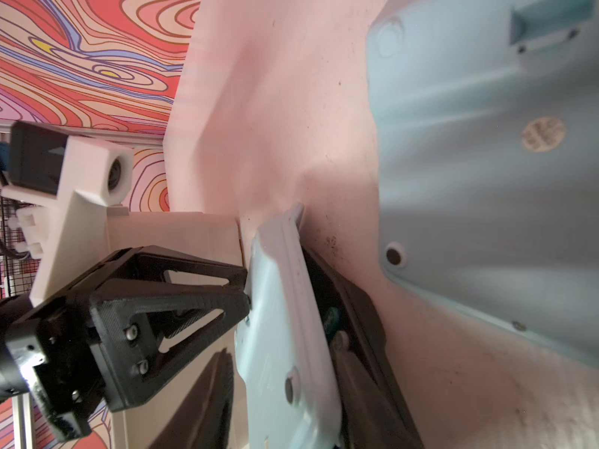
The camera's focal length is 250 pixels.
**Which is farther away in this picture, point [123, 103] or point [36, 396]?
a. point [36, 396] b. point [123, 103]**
b. point [123, 103]

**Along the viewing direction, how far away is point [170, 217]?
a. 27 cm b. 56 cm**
a. 27 cm

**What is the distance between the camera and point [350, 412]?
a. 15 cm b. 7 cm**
b. 7 cm

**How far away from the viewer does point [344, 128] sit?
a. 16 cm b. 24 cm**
a. 16 cm

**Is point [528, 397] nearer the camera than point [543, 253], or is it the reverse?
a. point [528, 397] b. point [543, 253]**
b. point [543, 253]

